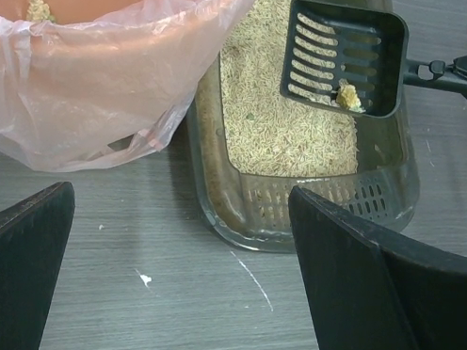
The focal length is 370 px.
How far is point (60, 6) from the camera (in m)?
0.36
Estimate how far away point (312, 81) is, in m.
0.34
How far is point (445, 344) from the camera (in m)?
0.06
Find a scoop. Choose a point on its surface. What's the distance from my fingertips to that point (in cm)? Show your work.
Where the fingertips would meet: pixel (179, 191), depth ≈ 14.9 cm
Scoop: pixel (341, 46), depth ≈ 34.2 cm
Forward = object depth - fingertip depth = 34.2 - 14.9 = 19.3 cm
Right of the fingertips ≈ 14.8 cm
Down from the fingertips ≈ -11.3 cm
Straight-line distance = √(forward² + right² + down²) = √(19.3² + 14.8² + (-11.3)²) = 26.8 cm
